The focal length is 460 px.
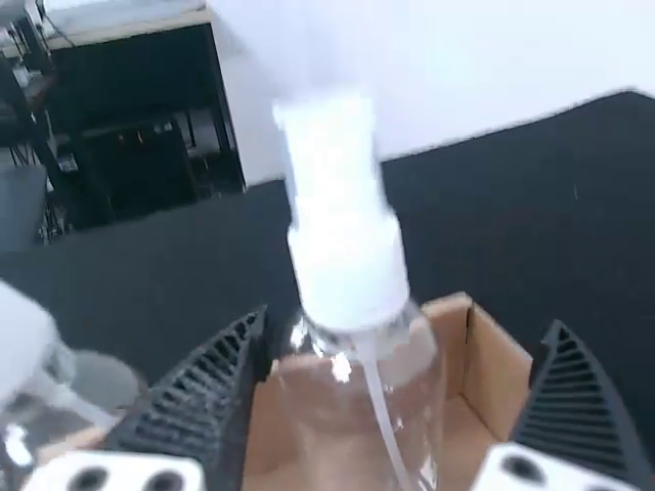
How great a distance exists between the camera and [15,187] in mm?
675

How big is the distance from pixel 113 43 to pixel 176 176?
44.1 cm

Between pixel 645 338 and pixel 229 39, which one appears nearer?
pixel 645 338

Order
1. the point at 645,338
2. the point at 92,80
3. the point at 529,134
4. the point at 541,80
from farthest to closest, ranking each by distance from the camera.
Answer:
1. the point at 92,80
2. the point at 541,80
3. the point at 529,134
4. the point at 645,338

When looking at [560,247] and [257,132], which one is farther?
[257,132]

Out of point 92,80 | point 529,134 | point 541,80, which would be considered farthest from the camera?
point 92,80

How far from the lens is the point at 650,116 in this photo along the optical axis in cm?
33.8

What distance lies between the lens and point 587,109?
0.359 meters

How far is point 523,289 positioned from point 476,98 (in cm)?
49.6

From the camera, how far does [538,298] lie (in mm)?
234

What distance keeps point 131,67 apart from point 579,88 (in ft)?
4.512

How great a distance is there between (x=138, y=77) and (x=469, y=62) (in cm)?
119.5

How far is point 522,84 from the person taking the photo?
565 mm

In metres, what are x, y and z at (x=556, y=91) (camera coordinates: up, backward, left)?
(0.166, -0.517, -0.261)

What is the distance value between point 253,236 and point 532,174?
186 millimetres

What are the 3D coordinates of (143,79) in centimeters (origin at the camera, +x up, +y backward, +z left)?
(52.5, -151.2, 57.5)

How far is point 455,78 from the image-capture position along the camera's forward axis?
695 millimetres

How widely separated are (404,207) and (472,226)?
0.149 feet

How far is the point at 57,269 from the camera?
0.292 metres

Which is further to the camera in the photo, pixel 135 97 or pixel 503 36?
pixel 135 97

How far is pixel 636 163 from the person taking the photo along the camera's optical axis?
11.83 inches

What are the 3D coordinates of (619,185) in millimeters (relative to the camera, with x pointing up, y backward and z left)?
(34, -286, -183)

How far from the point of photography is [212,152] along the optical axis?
1853 mm
